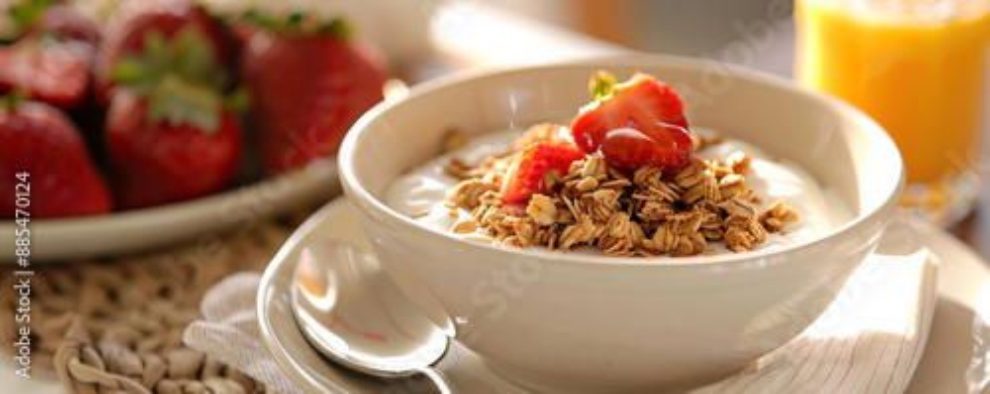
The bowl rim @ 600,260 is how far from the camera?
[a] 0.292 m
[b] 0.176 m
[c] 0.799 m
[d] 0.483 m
a
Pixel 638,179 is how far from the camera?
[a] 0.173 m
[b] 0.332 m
b
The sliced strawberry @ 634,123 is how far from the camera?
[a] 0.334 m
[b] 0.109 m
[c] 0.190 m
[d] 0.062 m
a
